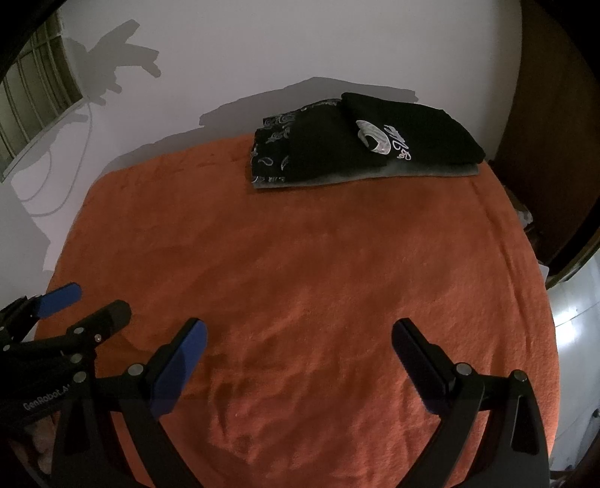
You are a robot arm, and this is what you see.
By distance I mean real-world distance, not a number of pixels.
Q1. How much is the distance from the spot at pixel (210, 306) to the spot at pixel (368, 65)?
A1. 831 mm

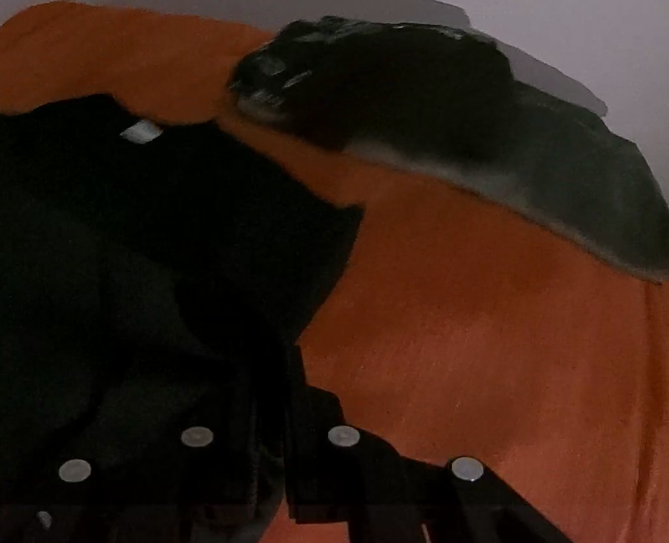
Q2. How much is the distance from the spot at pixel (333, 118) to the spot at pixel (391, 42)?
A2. 160 mm

